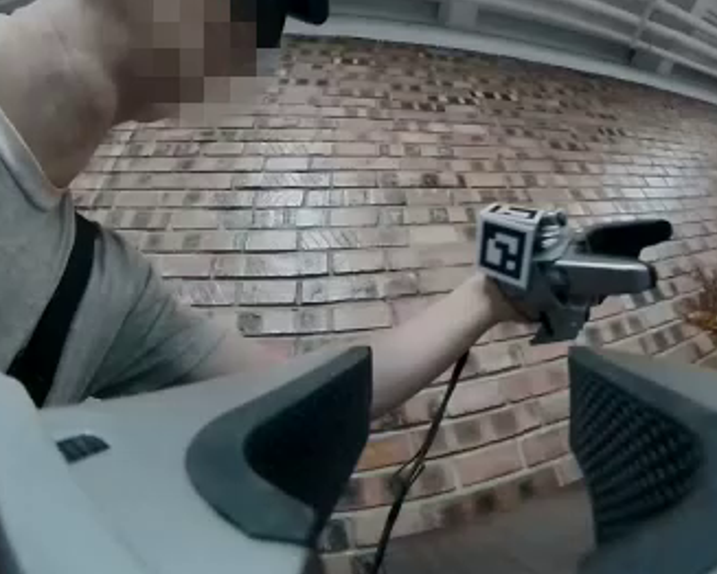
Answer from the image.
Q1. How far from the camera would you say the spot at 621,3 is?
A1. 104.9 centimeters.

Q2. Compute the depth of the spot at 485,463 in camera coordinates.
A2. 51.6 centimeters.

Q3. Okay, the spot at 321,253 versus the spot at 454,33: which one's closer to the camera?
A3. The spot at 321,253.

